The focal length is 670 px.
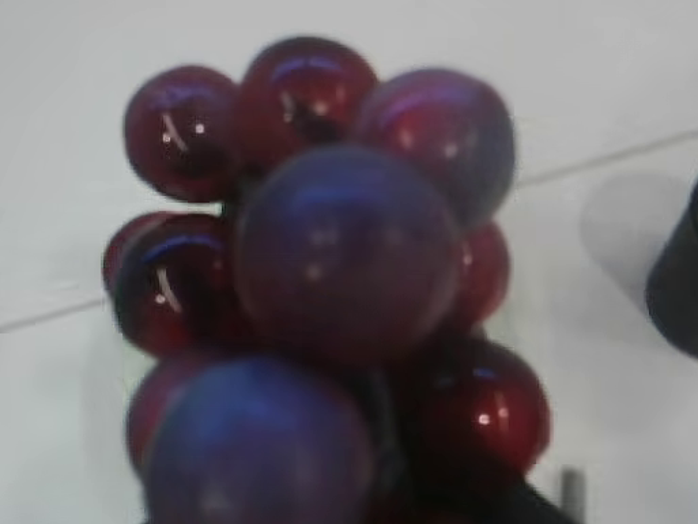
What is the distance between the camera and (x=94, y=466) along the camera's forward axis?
0.433 m

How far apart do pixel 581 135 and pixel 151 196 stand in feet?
1.069

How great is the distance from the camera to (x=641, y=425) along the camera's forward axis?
39.9 centimetres

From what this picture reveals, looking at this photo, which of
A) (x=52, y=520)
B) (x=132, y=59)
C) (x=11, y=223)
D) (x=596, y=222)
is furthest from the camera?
(x=132, y=59)

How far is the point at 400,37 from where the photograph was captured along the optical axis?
0.551m

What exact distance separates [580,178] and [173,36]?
1.201 feet

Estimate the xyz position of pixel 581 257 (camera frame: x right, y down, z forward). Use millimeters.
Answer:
(155, -3, 449)

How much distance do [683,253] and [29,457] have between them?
0.419 metres

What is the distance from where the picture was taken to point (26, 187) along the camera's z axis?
53.9 centimetres

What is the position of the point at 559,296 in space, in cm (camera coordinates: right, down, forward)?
(13.7, 2.2, 43.9)

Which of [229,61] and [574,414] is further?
[229,61]

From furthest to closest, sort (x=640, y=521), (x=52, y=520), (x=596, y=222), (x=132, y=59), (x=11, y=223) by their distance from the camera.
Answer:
(x=132, y=59)
(x=11, y=223)
(x=596, y=222)
(x=52, y=520)
(x=640, y=521)

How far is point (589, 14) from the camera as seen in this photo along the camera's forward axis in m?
0.534

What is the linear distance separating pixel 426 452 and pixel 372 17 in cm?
53.1

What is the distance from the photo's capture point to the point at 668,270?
0.394 meters

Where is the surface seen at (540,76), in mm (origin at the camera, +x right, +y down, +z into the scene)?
(147, -142, 516)

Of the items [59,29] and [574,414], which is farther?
[59,29]

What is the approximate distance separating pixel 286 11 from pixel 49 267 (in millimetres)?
291

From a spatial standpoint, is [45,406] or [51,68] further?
[51,68]

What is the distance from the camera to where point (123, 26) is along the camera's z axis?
0.602 m

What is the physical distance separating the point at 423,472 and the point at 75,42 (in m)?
0.616

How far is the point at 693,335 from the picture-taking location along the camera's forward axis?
15.76 inches

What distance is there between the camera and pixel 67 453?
17.28 inches
